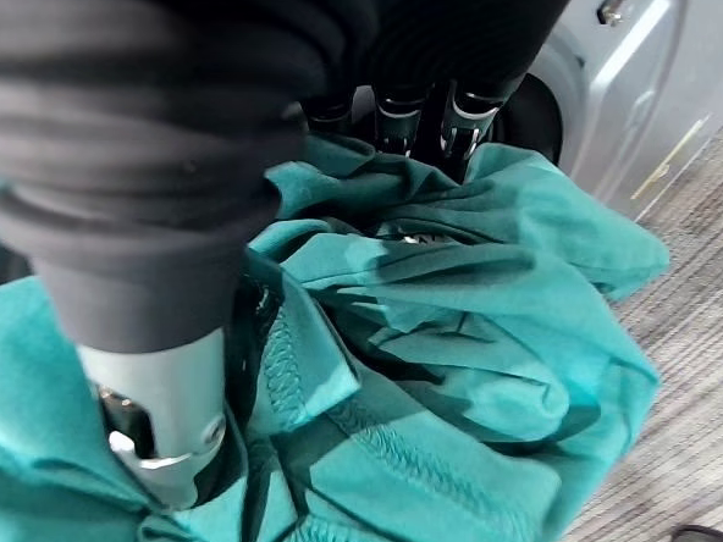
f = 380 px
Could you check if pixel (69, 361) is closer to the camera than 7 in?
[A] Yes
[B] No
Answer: A
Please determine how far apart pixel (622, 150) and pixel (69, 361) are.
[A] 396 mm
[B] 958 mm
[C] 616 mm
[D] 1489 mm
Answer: A
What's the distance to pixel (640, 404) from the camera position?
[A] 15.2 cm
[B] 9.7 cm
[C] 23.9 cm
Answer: B
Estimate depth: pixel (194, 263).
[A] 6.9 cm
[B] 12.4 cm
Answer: A
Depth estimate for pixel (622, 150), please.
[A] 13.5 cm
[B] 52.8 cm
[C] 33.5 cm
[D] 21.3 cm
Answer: C
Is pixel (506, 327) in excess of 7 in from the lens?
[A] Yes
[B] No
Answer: B
